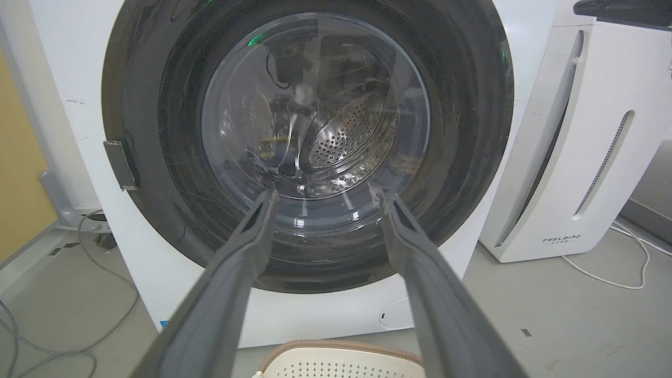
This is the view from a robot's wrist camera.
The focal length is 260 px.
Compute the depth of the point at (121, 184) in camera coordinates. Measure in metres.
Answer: ~0.302 m
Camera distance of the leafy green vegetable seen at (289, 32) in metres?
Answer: This photo doesn't show any leafy green vegetable.
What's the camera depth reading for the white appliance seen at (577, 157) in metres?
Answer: ~0.619 m
